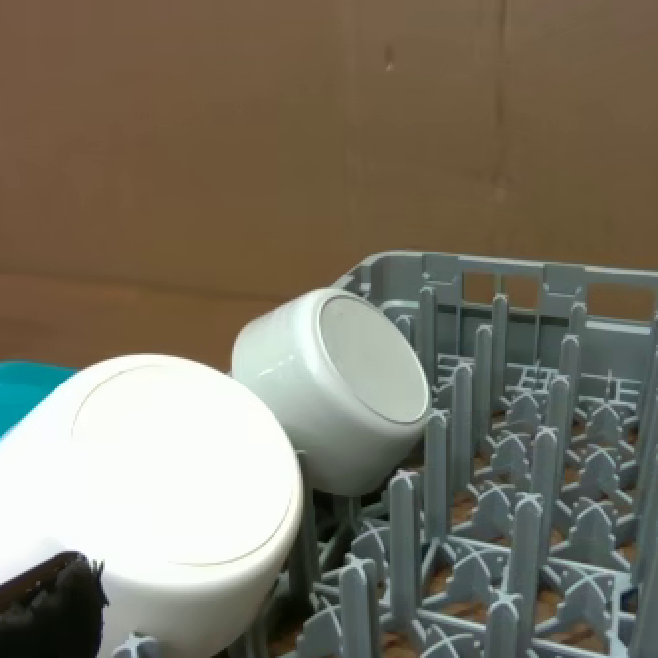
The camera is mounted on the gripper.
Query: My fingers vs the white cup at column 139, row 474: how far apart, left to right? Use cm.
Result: 9 to the left
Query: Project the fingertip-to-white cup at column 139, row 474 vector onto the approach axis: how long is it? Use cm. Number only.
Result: 11
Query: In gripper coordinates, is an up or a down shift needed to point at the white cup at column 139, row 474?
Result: down
